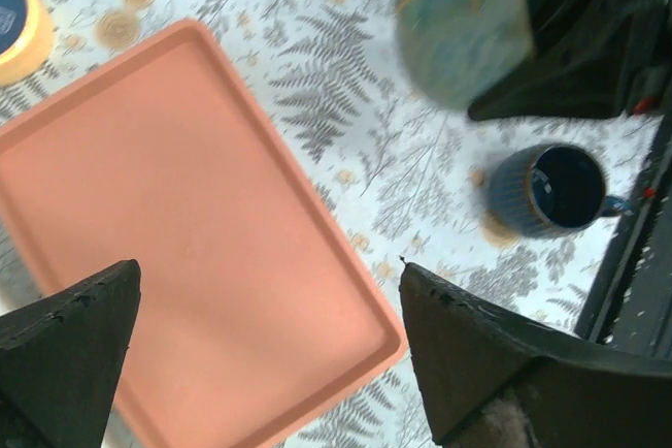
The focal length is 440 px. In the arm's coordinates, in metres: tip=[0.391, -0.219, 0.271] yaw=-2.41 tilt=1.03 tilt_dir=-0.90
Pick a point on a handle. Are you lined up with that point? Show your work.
Handle: pixel (618, 209)
Going straight down, the gripper lands at: (244, 279)
Offset right in the image ≈ 0.325 m
Offset up in the image ≈ 0.061 m
Image right, in the arm's axes = (cos(yaw), sin(yaw)) = (cos(-2.41), sin(-2.41)) = (-0.744, -0.668)
Image up, in the arm's axes = (-sin(yaw), cos(yaw)) = (0.668, -0.744)
Move = offset right × image right + offset up × image up = 0.325 × (-0.744, -0.668) + 0.061 × (0.668, -0.744) = (-0.201, -0.262) m
New position = tip + move = (0.391, -0.219) + (-0.201, -0.262) = (0.190, -0.481) m
Distance to move = √((-0.201)² + (-0.262)²) = 0.330 m
Lined up (within 0.02 m)? 0.330 ≥ 0.02, so no
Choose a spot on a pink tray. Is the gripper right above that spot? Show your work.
Pink tray: pixel (144, 170)
Going straight down, the gripper lands at: (244, 279)
Offset right in the image ≈ -0.089 m
Offset up in the image ≈ 0.093 m
Image right, in the arm's axes = (cos(yaw), sin(yaw)) = (cos(-2.41), sin(-2.41)) = (-0.744, -0.668)
Image up, in the arm's axes = (-sin(yaw), cos(yaw)) = (0.668, -0.744)
Move = offset right × image right + offset up × image up = -0.089 × (-0.744, -0.668) + 0.093 × (0.668, -0.744) = (0.128, -0.010) m
New position = tip + move = (0.391, -0.219) + (0.128, -0.010) = (0.519, -0.229) m
Distance to move = √(0.128² + (-0.010)²) = 0.128 m
Lined up (within 0.02 m)? 0.128 ≥ 0.02, so no
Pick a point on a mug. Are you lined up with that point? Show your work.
Mug: pixel (548, 185)
Going straight down, the gripper lands at: (244, 279)
Offset right in the image ≈ 0.297 m
Offset up in the image ≈ 0.092 m
Image right, in the arm's axes = (cos(yaw), sin(yaw)) = (cos(-2.41), sin(-2.41)) = (-0.744, -0.668)
Image up, in the arm's axes = (-sin(yaw), cos(yaw)) = (0.668, -0.744)
Move = offset right × image right + offset up × image up = 0.297 × (-0.744, -0.668) + 0.092 × (0.668, -0.744) = (-0.160, -0.267) m
New position = tip + move = (0.391, -0.219) + (-0.160, -0.267) = (0.231, -0.486) m
Distance to move = √((-0.160)² + (-0.267)²) = 0.311 m
Lined up (within 0.02 m)? 0.311 ≥ 0.02, so no
